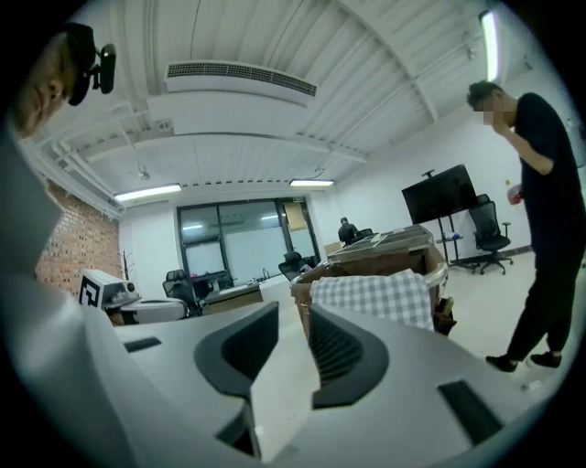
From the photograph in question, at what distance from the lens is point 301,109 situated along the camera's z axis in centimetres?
118.6

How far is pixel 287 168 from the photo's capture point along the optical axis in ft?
9.58

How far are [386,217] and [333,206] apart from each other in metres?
1.61

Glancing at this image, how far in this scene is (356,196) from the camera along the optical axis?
342.1 cm

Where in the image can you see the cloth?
[375, 297]

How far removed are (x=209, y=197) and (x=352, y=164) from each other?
3.62 m

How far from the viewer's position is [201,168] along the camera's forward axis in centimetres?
207.8

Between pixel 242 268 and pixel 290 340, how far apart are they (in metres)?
1.96

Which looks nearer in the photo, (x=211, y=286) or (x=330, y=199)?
(x=211, y=286)

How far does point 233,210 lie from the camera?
3181 millimetres

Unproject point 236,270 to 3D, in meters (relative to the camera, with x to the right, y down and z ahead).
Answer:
(-1.266, 0.856, 2.933)

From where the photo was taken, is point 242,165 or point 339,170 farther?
point 339,170

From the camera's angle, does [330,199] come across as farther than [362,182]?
Yes

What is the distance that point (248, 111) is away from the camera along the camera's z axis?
1.07m

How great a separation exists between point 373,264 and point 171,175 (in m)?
3.04

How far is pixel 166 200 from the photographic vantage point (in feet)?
7.41

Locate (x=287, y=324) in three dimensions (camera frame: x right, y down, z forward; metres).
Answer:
(-0.090, 1.459, 1.930)

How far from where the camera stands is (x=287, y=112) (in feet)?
3.96
